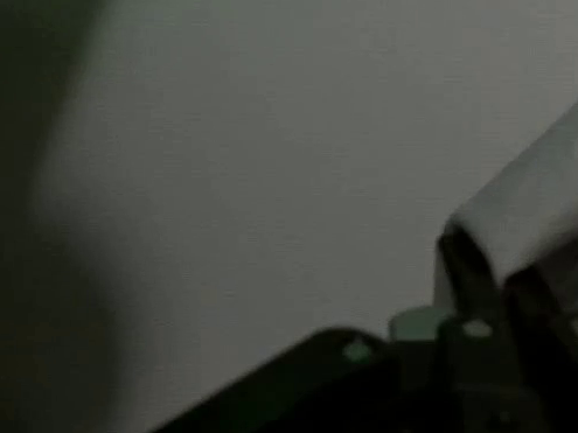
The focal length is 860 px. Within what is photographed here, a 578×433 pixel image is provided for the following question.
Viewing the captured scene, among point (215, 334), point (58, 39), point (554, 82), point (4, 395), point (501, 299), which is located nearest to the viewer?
point (501, 299)

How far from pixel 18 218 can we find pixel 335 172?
1.025ft

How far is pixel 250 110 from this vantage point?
0.494 metres

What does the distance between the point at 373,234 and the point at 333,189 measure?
3.5 cm

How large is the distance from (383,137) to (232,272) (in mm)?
134

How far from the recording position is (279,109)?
0.478 m

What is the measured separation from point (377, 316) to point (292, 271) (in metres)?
0.062

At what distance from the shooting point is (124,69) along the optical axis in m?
0.568

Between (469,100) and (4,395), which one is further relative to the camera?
(4,395)

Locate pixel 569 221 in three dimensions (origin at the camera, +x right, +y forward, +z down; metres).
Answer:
(0.048, 0.146, 0.001)

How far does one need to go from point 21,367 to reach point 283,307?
0.928 feet

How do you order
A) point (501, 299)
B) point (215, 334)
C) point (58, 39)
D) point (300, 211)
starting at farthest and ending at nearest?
point (58, 39) → point (215, 334) → point (300, 211) → point (501, 299)

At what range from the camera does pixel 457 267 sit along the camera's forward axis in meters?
0.152

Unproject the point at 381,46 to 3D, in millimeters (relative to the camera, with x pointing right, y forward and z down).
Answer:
(47, 431, -86)

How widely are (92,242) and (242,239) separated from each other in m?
0.146

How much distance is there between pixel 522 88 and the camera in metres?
0.381

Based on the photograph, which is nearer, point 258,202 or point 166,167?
point 258,202

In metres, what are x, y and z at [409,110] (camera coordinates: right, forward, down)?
(0.060, 0.421, -0.053)

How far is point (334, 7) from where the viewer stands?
17.72 inches

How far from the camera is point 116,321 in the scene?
58.6cm

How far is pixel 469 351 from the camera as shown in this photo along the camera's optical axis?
0.397ft

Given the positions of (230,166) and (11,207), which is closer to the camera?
(230,166)

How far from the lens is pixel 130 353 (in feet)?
1.896
